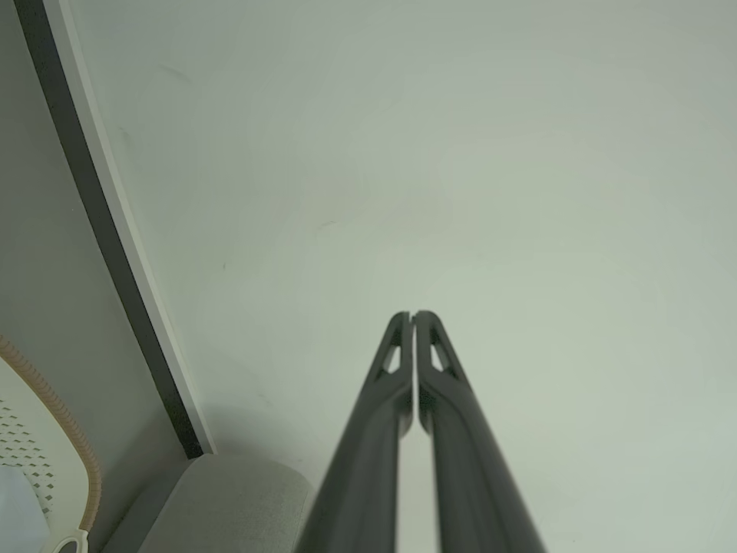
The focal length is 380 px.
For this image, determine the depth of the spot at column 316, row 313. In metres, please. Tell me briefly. The spot at column 316, row 313 has a depth from the camera of 0.671 m.
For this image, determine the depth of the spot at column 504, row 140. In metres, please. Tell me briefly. The spot at column 504, row 140 has a depth from the camera of 0.511 m.
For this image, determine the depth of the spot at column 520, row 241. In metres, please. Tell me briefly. The spot at column 520, row 241 has a depth from the camera of 0.571 m.
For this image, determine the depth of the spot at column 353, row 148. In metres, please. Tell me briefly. The spot at column 353, row 148 has a depth from the camera of 0.539 m.
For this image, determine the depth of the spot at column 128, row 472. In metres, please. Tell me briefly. The spot at column 128, row 472 has a depth from the camera of 0.695 m.
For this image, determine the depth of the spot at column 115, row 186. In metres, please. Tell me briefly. The spot at column 115, row 186 has a depth from the camera of 0.596 m.
